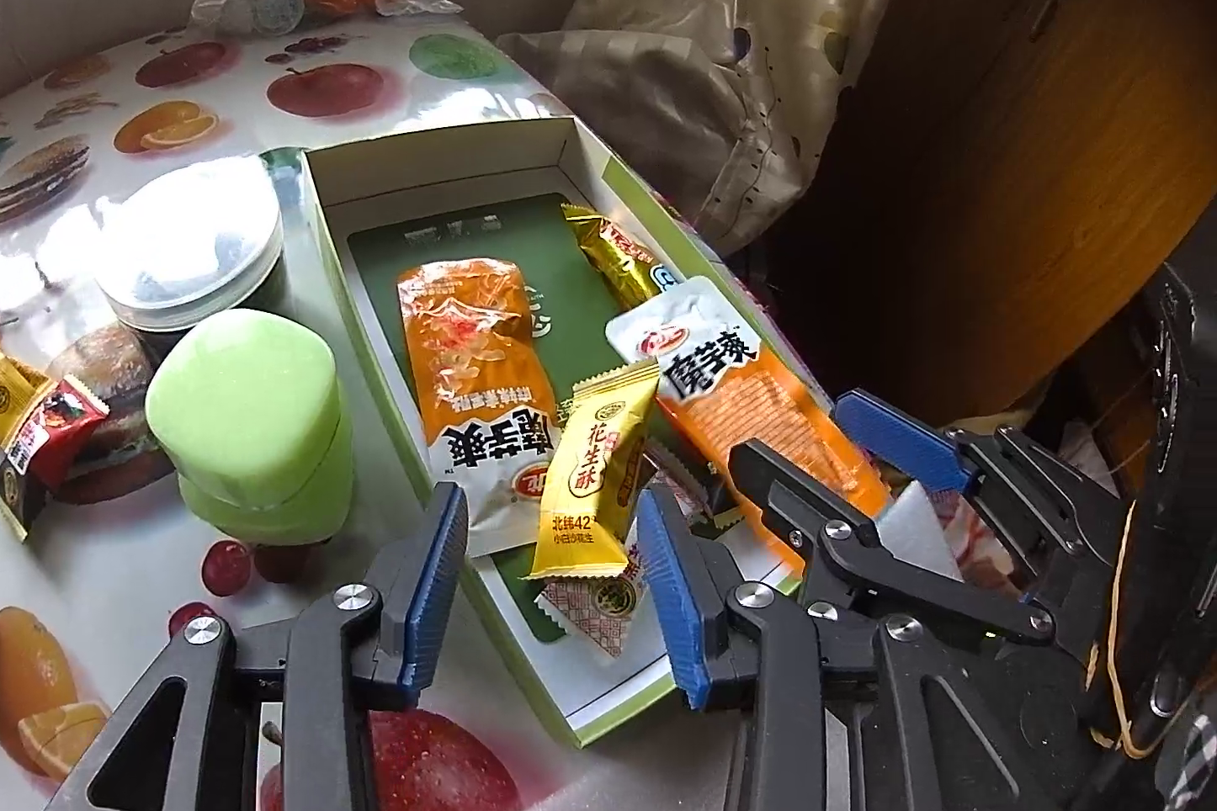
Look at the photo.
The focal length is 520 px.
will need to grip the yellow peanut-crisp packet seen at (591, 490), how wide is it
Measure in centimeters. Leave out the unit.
2.9

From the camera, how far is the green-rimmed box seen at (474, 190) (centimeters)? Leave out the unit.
25.5

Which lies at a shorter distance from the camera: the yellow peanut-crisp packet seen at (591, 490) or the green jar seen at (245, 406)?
green jar

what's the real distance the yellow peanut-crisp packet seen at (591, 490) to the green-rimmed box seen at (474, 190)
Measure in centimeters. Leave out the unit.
17.3

